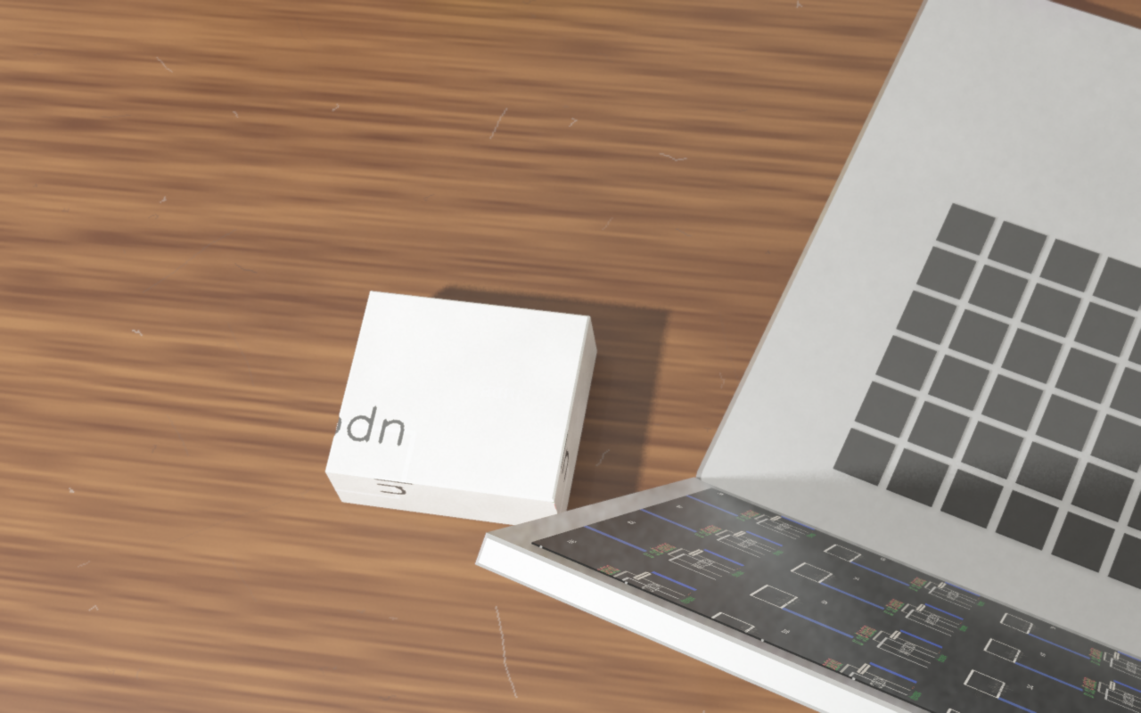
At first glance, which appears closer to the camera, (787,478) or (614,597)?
(614,597)

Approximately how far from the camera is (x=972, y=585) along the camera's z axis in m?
0.632

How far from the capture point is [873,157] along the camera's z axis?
70.6cm

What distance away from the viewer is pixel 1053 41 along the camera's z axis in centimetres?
72.0

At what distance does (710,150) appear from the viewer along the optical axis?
72.8 cm

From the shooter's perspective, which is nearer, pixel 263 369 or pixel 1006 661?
pixel 1006 661

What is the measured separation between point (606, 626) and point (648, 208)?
6.35 inches

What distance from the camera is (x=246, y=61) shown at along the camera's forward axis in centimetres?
76.7

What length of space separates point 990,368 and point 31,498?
339mm

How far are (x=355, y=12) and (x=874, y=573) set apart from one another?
32.4 cm

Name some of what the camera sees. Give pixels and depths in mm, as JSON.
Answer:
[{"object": "box", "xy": [463, 409], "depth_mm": 659}]

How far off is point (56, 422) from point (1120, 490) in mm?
373

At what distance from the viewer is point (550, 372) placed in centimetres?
66.2

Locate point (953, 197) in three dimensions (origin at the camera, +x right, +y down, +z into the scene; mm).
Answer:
(137, -57, 696)

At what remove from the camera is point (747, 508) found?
63.0 centimetres

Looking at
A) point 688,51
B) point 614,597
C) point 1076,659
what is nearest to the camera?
point 614,597

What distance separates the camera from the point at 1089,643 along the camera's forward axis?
60.4 cm

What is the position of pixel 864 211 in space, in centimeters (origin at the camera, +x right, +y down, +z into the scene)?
(10.5, -5.2, 69.7)
